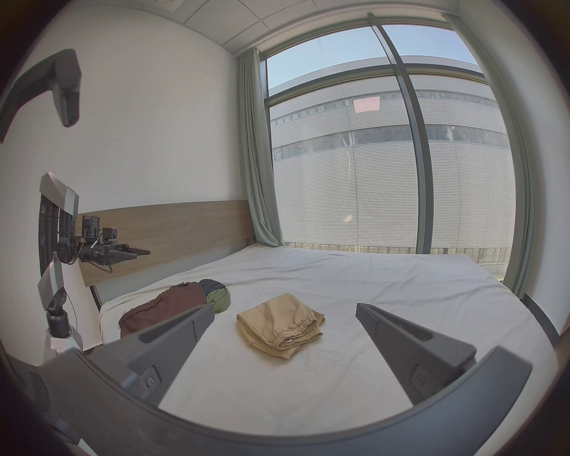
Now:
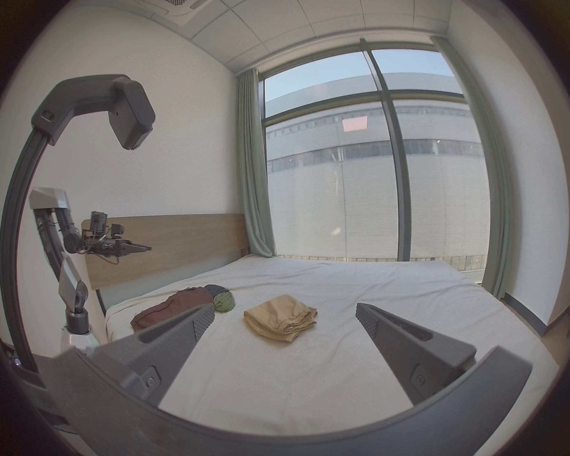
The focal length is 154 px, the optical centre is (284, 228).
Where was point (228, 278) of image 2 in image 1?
[227, 271]
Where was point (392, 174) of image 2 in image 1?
[410, 155]
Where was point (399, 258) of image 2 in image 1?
[418, 249]
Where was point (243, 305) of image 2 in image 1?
[238, 305]
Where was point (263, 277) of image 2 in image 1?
[266, 270]
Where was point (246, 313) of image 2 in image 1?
[239, 316]
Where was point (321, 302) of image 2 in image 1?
[330, 304]
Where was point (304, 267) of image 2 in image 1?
[312, 259]
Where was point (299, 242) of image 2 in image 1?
[307, 230]
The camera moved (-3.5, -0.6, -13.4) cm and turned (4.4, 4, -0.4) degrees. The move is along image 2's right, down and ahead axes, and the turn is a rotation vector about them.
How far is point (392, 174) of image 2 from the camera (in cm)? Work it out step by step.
In image 1: (410, 155)
Lens distortion: too large to triangulate
Estimated depth: about 123.1 cm
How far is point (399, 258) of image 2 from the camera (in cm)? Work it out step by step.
In image 1: (418, 249)
Lens distortion: too large to triangulate
Estimated depth: about 119.5 cm
